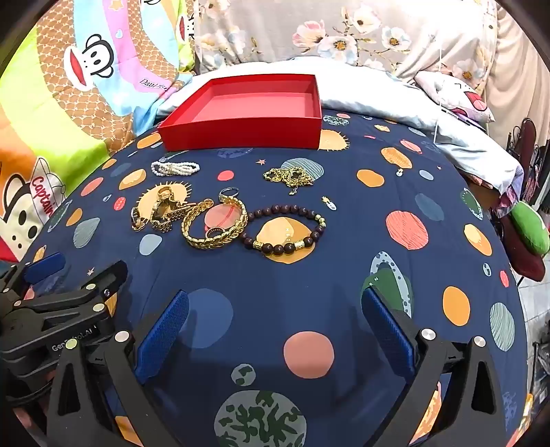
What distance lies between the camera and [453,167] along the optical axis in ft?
0.880

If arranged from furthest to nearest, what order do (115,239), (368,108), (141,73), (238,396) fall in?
(141,73) → (368,108) → (115,239) → (238,396)

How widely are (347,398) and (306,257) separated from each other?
0.103 metres

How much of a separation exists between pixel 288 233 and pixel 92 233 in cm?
21.8

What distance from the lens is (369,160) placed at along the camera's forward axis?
253mm

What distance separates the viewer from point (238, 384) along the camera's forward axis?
0.097 meters

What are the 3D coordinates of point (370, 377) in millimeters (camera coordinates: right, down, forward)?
(56, 86, 95)

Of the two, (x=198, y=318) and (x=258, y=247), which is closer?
(x=198, y=318)

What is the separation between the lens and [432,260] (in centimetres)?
14.6

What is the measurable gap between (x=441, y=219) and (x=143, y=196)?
0.341 meters

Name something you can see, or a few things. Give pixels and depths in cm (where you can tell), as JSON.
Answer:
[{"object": "navy cloth", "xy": [343, 275], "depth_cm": 14.4}, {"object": "gold watch", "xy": [165, 210], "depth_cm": 19.6}, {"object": "empty red box", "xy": [241, 132], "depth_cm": 26.0}, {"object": "pearl bracelet", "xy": [175, 169]}, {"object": "monkey-print quilt", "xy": [69, 103]}, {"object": "white pillow", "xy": [429, 113], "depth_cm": 38.2}]

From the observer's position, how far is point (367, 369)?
9.9cm

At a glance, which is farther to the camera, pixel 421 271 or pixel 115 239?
pixel 115 239

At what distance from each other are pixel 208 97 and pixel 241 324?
1.548 ft

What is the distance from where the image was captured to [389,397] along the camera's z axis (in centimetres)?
8.4

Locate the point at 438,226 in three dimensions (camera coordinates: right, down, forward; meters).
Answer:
(0.166, -0.005, 0.172)

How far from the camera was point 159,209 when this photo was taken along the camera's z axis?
0.193 meters

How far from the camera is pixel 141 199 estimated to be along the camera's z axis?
0.212 m
